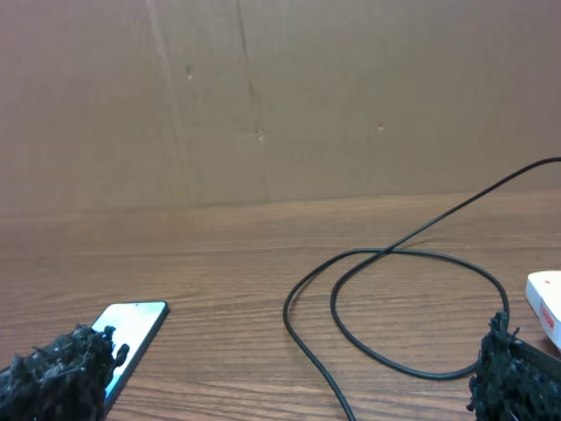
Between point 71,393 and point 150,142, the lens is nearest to point 71,393.
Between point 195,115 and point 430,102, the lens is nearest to point 430,102.
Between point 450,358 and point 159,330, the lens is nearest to point 450,358.
